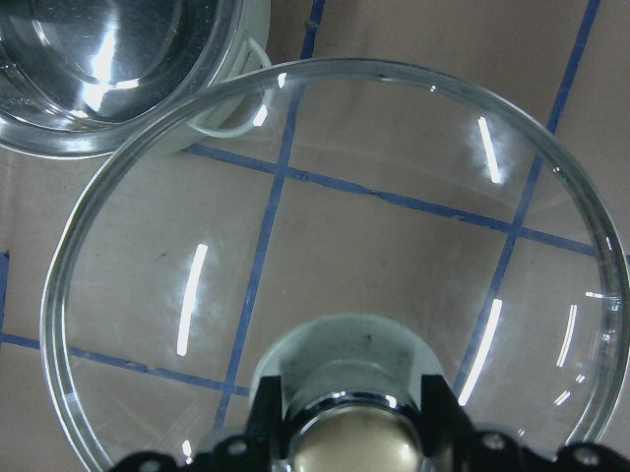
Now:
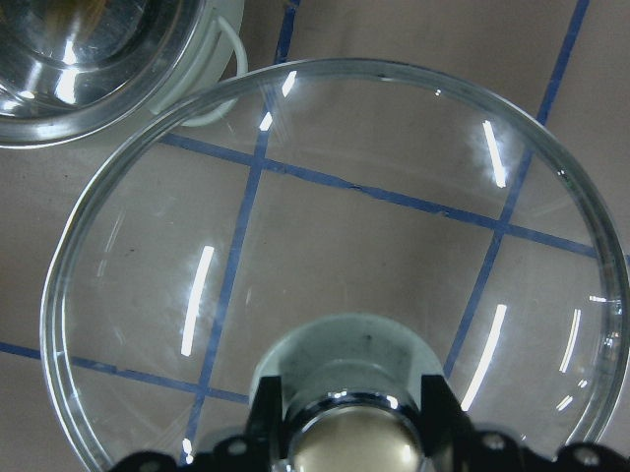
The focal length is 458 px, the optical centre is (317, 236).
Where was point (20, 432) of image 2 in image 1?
[56, 427]
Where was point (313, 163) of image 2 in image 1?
[333, 171]
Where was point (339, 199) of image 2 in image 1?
[358, 204]
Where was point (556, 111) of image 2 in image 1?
[566, 119]
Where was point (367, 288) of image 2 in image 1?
[385, 290]
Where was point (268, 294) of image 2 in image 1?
[290, 295]
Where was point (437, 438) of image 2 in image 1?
on the gripper
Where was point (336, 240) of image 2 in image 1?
[355, 244]
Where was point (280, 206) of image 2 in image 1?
[302, 211]
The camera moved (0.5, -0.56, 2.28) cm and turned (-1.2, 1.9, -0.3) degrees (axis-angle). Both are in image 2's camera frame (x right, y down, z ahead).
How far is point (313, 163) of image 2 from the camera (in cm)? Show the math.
Match in image 1: (333, 171)
Lens distortion: small
Without the rotation = (333, 171) rotated by (1.2, -1.9, 0.3) degrees = (318, 161)
Shift in x = 318 - 313 = 5 px, too small to triangulate
Estimated depth ≈ 40.9 cm
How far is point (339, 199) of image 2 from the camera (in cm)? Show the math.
Match in image 1: (358, 204)
Lens distortion: small
Without the rotation = (358, 204) rotated by (1.2, -1.9, 0.3) degrees = (343, 195)
Shift in x = 343 - 339 = 4 px, too small to triangulate
Estimated depth ≈ 41.7 cm
